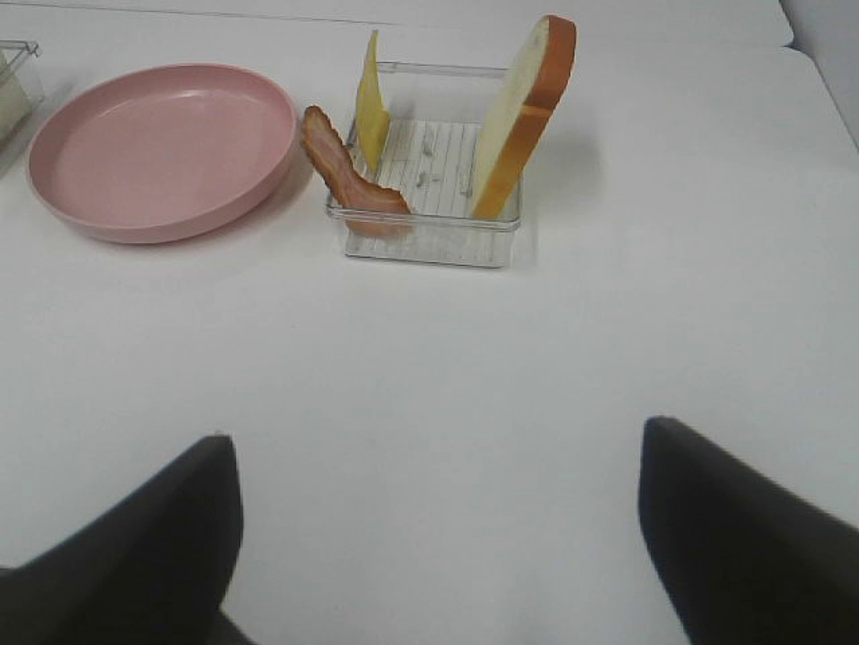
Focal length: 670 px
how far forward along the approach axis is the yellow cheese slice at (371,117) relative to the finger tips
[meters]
0.447 m
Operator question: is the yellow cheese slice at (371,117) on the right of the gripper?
no
